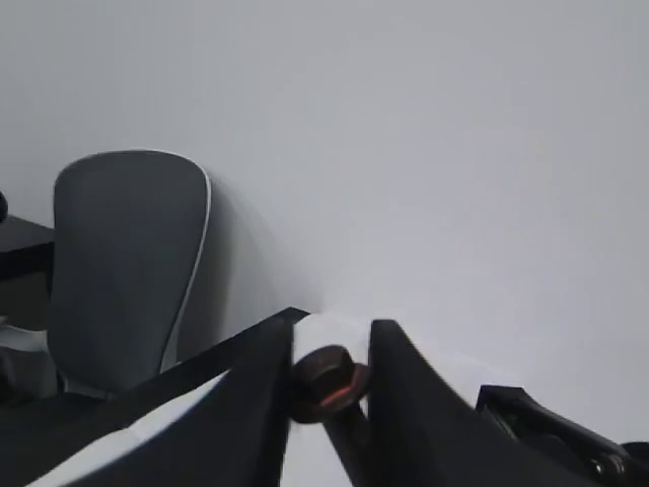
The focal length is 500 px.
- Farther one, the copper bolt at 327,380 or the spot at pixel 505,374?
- The spot at pixel 505,374.
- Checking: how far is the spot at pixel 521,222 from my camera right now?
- ~64.1 cm.
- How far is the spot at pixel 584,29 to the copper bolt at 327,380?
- ~58.6 cm.
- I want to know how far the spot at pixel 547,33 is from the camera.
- ~57.8 cm.
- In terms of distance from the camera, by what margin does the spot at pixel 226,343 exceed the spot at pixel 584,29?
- ~21.1 cm.
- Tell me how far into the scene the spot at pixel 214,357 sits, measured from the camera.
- ~72.6 cm.
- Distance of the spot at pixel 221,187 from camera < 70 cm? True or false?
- False.
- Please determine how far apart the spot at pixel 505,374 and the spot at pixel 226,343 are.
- ~40.5 cm.
